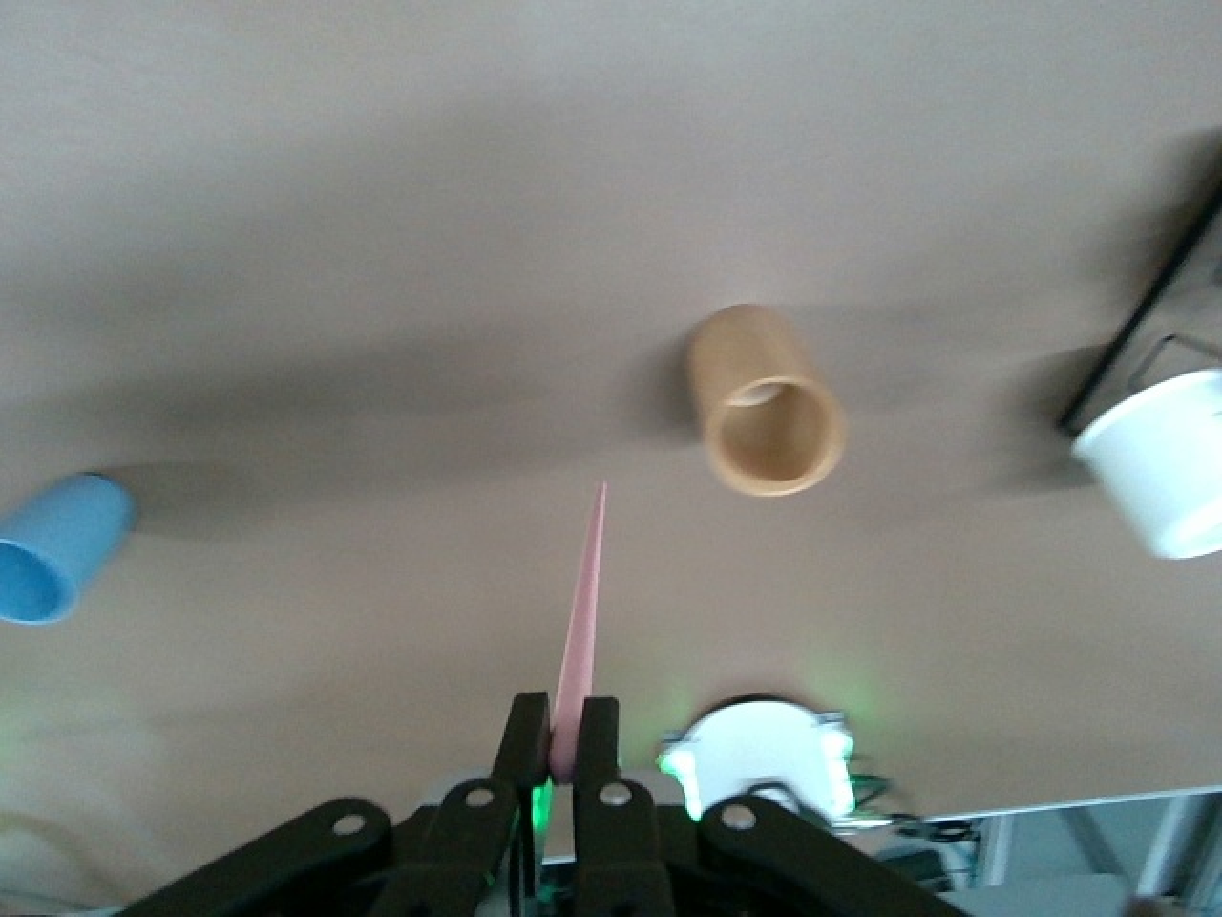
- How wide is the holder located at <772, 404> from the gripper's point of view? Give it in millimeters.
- Roughly 71 millimeters.
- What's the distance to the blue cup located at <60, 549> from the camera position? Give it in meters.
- Roughly 0.514 meters.
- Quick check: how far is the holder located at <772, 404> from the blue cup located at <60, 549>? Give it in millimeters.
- Roughly 515 millimeters.
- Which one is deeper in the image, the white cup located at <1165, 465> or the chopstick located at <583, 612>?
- The white cup.
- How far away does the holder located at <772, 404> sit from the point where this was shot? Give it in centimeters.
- Roughly 53.6 centimeters.
